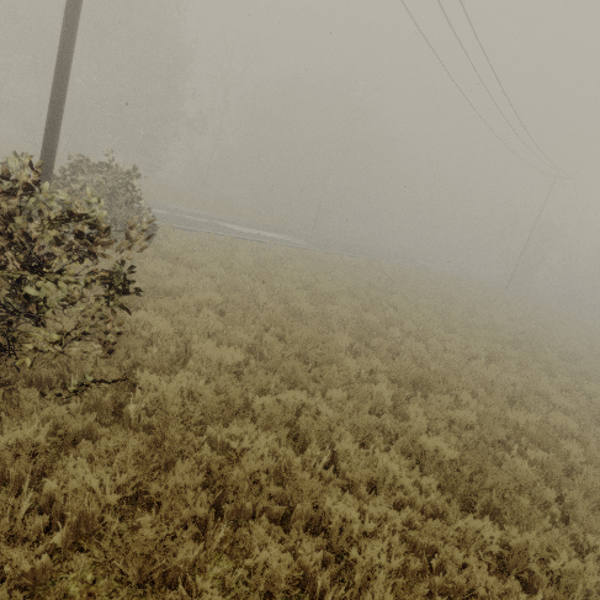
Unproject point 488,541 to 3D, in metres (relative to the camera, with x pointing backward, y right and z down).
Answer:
(-4.58, 2.31, 2.96)

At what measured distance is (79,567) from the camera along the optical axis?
11.8 feet

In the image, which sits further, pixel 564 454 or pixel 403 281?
pixel 403 281

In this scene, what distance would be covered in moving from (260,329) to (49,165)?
577cm

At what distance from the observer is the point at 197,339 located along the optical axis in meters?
8.00

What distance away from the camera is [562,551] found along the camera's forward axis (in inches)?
182

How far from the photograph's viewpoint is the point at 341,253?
94.5 feet

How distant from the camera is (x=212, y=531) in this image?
4.02m

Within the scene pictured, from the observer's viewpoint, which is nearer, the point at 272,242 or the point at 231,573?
the point at 231,573

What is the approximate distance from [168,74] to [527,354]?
32185 mm

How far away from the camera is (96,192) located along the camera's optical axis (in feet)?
37.5

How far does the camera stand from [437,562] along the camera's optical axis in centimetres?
439

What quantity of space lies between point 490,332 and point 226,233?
14.2 metres

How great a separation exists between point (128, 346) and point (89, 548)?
3583mm

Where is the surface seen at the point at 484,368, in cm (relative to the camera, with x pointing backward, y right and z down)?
(-1080, 527, 197)

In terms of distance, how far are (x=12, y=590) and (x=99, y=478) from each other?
1212 mm

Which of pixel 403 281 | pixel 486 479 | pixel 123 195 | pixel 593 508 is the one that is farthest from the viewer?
pixel 403 281

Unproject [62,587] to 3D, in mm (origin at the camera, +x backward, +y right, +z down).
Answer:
(-3191, -1874, 2282)

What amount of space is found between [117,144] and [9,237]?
33.6 metres

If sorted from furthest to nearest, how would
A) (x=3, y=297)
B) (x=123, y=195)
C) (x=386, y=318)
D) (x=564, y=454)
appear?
(x=386, y=318) > (x=123, y=195) > (x=564, y=454) > (x=3, y=297)

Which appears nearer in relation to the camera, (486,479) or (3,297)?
(3,297)
